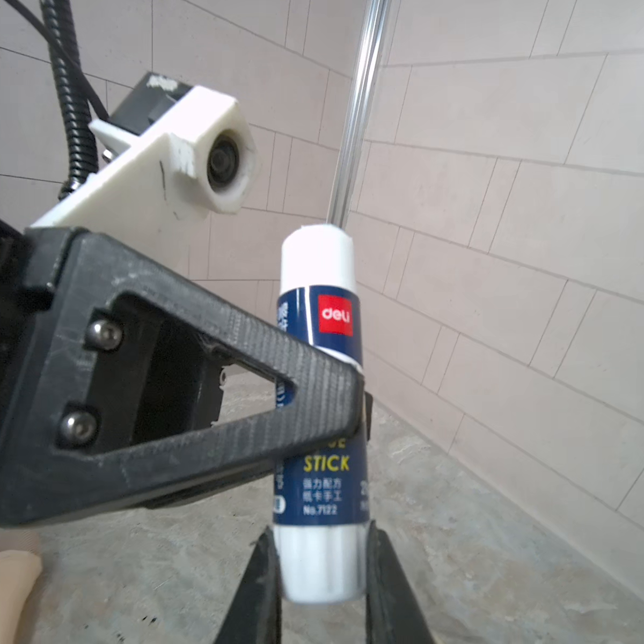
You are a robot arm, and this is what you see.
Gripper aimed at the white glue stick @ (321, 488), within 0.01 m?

No

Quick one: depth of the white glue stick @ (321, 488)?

Its depth is about 0.085 m.

